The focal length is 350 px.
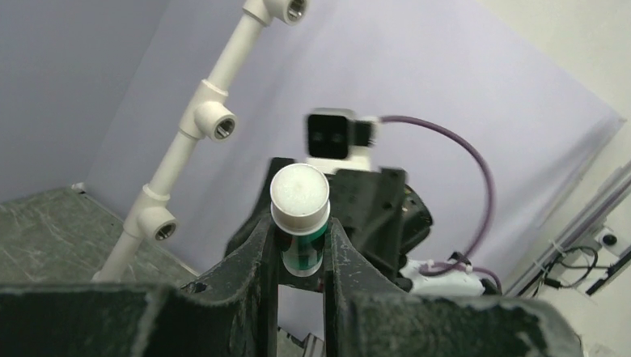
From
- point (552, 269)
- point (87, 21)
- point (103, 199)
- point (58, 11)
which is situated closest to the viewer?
point (58, 11)

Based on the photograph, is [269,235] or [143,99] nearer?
[269,235]

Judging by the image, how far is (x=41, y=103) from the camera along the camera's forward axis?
660 millimetres

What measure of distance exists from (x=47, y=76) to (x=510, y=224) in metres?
1.02

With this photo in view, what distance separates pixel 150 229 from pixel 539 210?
829mm

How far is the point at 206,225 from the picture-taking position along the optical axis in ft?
2.92

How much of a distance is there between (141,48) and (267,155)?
1.249ft

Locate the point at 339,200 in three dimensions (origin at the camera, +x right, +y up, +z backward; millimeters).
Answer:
(18, -17, -269)

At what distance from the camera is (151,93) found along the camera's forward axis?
2.769ft

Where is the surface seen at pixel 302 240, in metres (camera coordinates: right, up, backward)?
(-0.004, -0.021, -0.120)

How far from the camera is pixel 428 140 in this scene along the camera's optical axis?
2.621 feet

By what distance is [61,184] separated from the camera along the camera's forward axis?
840 mm

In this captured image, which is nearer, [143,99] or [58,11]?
[58,11]

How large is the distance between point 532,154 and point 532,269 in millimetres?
258

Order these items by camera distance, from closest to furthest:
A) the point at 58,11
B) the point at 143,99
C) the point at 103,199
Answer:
the point at 58,11, the point at 143,99, the point at 103,199

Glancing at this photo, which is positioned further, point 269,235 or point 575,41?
point 575,41

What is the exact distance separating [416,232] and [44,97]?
0.72 m

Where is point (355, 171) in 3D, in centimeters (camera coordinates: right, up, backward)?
(3.3, 0.6, -28.7)

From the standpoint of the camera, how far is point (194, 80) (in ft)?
2.70

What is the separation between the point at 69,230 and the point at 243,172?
0.39 m

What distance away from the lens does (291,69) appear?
2.587 feet

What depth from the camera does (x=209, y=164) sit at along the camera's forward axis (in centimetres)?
85.4

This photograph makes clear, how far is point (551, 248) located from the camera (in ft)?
2.43
